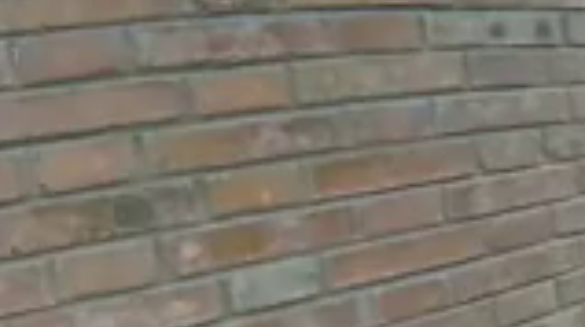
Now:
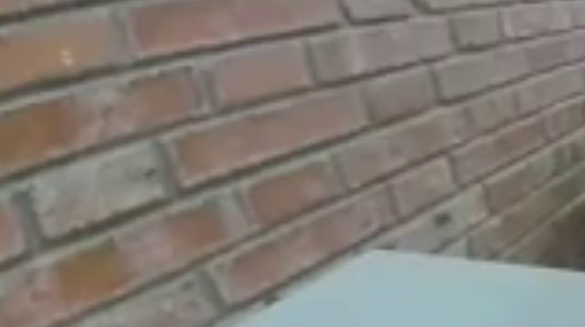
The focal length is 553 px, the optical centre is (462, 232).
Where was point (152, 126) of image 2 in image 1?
[318, 246]
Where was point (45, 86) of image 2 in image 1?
[249, 213]
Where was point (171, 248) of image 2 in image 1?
out of view
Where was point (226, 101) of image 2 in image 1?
[374, 231]
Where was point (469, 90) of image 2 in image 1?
out of view
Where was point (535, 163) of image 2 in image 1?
out of view
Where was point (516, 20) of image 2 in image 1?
out of view
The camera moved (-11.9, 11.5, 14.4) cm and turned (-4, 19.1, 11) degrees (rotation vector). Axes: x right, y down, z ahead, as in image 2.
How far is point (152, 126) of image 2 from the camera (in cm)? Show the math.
Same point in image 1: (318, 246)
Lens distortion: too large to triangulate
Depth: about 42.5 cm
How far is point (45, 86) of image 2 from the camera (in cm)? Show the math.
Same point in image 1: (249, 213)
Lens distortion: too large to triangulate
Depth: about 35.5 cm
